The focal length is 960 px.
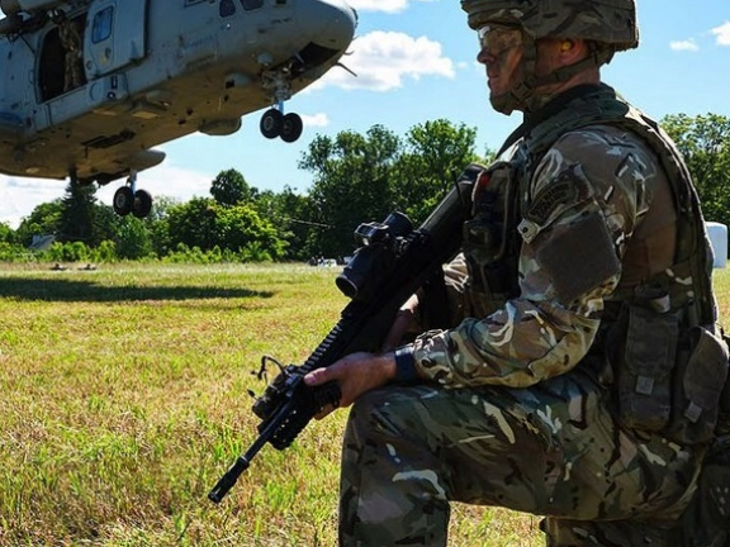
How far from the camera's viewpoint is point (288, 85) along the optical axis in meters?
14.9

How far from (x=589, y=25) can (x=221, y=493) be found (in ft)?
5.02

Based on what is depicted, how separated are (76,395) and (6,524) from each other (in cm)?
250

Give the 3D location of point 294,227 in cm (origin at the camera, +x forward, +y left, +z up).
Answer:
(7372, 548, 359)

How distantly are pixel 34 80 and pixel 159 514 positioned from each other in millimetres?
14762

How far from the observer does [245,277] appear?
21.4 metres

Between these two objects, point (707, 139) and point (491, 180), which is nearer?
point (491, 180)

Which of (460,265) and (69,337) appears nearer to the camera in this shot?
(460,265)

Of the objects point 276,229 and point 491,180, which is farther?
point 276,229

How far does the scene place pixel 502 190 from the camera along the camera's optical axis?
8.51 ft

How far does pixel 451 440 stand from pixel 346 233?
73.6 meters

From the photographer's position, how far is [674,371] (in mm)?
2447

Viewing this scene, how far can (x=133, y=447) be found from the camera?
4656 millimetres

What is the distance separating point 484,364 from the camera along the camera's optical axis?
2.28 meters

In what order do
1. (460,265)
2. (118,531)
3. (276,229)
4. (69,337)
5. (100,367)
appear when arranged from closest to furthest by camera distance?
1. (460,265)
2. (118,531)
3. (100,367)
4. (69,337)
5. (276,229)

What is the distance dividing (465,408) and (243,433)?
114 inches

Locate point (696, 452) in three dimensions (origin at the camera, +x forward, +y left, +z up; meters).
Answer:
(2.51, -0.82, -0.44)

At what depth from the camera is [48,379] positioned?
6.66 meters

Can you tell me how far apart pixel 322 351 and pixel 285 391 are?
0.26m

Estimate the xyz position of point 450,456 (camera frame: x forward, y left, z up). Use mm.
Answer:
(2305, -195, -426)

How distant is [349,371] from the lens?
237 centimetres

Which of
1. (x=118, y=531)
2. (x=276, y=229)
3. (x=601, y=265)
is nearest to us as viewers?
(x=601, y=265)

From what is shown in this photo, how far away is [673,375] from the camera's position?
2.44 metres
